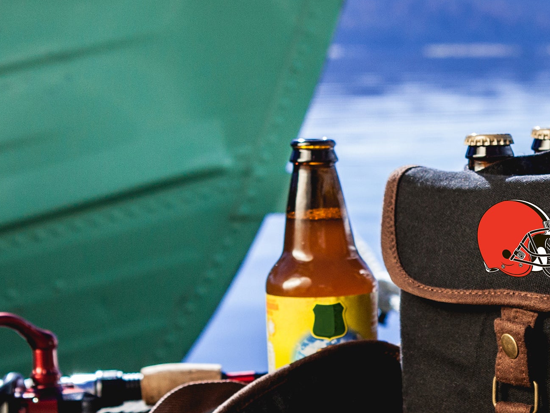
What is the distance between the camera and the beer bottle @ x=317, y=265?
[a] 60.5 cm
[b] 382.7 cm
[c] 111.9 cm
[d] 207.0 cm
c

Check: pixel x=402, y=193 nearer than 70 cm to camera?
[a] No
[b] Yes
a

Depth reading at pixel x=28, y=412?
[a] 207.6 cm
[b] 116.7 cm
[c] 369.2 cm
b

